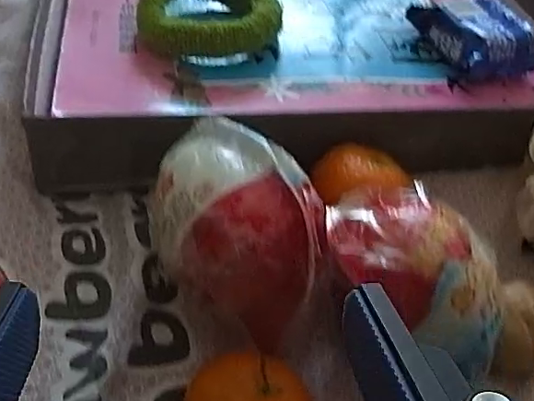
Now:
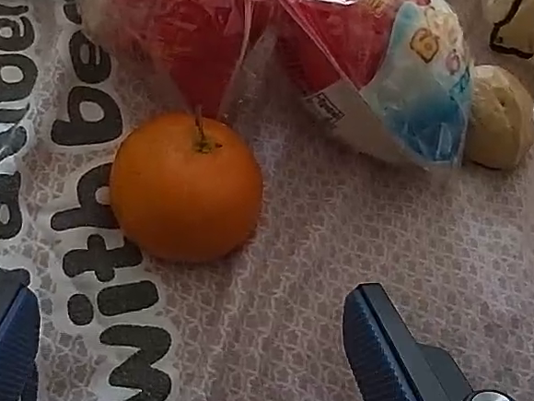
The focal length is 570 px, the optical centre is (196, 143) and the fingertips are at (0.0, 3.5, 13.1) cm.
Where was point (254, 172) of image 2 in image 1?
out of view
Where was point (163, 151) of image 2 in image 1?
[232, 395]
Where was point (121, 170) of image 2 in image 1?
out of view
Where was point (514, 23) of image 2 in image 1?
out of view
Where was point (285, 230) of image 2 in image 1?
out of view
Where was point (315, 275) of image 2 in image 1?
out of view
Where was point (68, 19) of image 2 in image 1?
[139, 242]
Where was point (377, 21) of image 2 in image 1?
[424, 284]
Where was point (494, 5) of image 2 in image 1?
[529, 224]
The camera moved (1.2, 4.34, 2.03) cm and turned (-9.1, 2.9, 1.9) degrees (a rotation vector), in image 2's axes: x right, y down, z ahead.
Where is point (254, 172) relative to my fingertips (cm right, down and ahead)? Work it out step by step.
Match in image 1: out of view, so can't triangulate
Estimated depth ≈ 14.1 cm
Right of the camera = (x − centre x) × depth / focal length = (254 − 196) × 14.1 / 570 = 1.4 cm
Down from the camera = (y − centre y) × depth / focal length = (172 − 143) × 14.1 / 570 = 0.7 cm
From the fingertips = (right, down, depth) − fingertips = (1.4, 0.7, 14.1) − (0.0, 3.5, 13.1) = (1.4, -2.8, 1.0) cm
Between the fingers? no
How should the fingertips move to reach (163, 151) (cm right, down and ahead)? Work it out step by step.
Match in image 1: (232, 395)
Lens distortion: too large to triangulate
Estimated depth ≈ 13.5 cm
Right of the camera = (x − centre x) × depth / focal length = (163 − 196) × 13.5 / 570 = -0.8 cm
Down from the camera = (y − centre y) × depth / focal length = (151 − 143) × 13.5 / 570 = 0.2 cm
From the fingertips = (right, down, depth) − fingertips = (-0.8, 0.2, 13.5) − (0.0, 3.5, 13.1) = (-0.8, -3.3, 0.4) cm
Between the fingers? no
